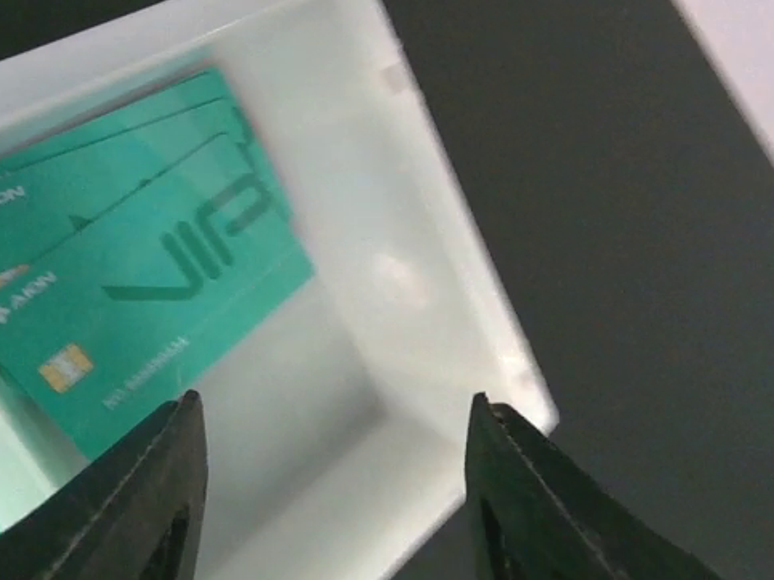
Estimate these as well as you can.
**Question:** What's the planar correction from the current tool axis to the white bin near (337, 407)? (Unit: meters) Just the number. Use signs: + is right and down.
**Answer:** -0.001, 0.090

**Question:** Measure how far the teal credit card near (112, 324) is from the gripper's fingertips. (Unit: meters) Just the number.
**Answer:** 0.104

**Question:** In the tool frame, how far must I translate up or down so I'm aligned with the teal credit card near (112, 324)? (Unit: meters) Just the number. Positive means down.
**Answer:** 0.034

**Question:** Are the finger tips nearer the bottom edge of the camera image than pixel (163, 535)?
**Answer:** no

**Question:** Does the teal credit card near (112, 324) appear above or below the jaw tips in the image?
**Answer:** above

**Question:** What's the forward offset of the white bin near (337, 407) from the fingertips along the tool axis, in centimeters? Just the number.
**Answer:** 10.5

